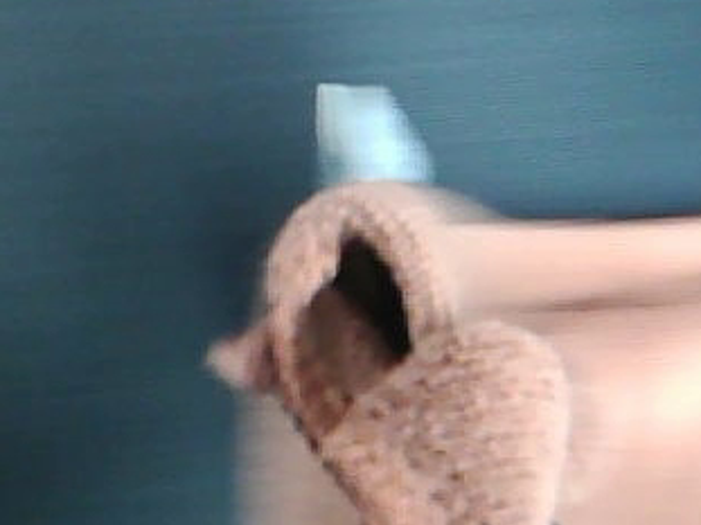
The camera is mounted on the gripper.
Camera distance of the surface at x=111, y=377? Tell me briefly.
=> Estimated at 24.4 centimeters.
For this image, determine the depth of the surface at x=25, y=481. Tell me briefly.
=> About 23.7 centimeters from the camera.
Please report the distance between the lens and the surface at x=149, y=203. Tell me briefly.
=> That's 25.1 centimeters.
Quick one: depth of the surface at x=14, y=246? Tell me briefly.
=> The surface at x=14, y=246 sits about 24.2 centimeters away.
Tell me the distance from the camera to the surface at x=143, y=98. Tell me briefly.
=> That's 25.3 centimeters.
the depth at the surface at x=127, y=73? Tell me briefly.
=> 25.3 centimeters or so.
